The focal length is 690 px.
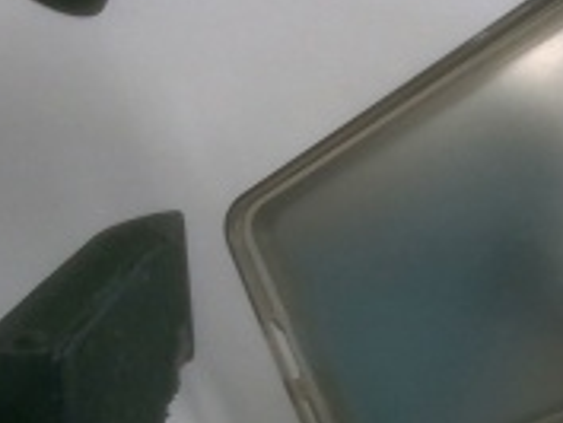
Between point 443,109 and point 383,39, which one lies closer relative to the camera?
point 443,109

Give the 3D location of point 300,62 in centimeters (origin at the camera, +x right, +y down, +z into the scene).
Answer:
(1.0, -7.3, 33.6)

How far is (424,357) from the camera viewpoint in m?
0.147

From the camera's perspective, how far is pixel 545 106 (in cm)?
13.3

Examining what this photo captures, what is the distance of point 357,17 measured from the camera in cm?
37.3

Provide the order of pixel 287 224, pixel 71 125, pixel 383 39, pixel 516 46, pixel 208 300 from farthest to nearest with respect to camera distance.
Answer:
pixel 383 39 > pixel 71 125 > pixel 208 300 > pixel 287 224 > pixel 516 46

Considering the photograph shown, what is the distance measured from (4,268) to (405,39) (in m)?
0.228

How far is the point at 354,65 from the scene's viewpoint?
34.0 centimetres

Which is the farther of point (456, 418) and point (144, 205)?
point (144, 205)

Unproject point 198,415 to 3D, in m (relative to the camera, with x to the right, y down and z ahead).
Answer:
(-0.022, 0.057, 0.200)

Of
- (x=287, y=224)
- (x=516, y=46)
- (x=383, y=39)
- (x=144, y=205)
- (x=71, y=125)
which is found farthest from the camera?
(x=383, y=39)

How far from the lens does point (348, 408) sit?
156mm

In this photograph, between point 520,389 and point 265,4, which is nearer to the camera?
point 520,389

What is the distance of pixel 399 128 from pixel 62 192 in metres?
0.151

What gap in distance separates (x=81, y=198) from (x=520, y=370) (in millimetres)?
173

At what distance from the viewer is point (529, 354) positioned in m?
0.137

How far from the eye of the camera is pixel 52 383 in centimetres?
6.6

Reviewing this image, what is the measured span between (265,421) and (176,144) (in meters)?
0.125

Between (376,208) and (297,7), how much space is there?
24.8 cm

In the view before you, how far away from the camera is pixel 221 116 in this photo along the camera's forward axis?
299mm

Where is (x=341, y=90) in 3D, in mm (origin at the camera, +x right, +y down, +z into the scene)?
(29, -57, 322)

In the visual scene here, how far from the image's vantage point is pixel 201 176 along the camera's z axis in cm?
27.2

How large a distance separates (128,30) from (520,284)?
0.836 ft
